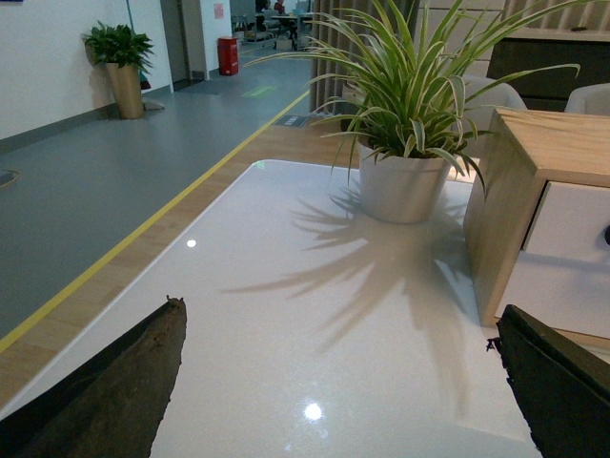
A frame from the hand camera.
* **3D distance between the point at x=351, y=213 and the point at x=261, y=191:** 20cm
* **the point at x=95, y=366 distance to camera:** 7cm
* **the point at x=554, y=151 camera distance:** 40cm
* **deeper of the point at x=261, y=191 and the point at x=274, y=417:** The point at x=261, y=191
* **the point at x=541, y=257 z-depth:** 40cm
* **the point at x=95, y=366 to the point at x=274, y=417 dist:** 33cm
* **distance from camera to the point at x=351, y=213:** 73cm
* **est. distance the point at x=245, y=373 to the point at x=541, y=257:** 34cm
